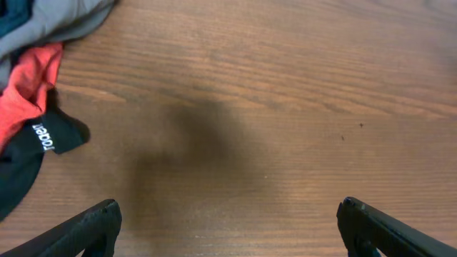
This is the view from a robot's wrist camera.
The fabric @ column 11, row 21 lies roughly 25.9 cm from the fingertips.
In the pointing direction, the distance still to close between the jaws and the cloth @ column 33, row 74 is 13.3 cm.
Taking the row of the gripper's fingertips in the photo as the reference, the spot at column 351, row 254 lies below it.
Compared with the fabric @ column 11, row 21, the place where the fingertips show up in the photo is lower.
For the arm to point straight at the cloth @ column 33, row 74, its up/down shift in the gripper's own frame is 2.6 cm up.
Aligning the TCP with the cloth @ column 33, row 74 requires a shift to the left.
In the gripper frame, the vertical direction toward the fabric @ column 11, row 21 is up.
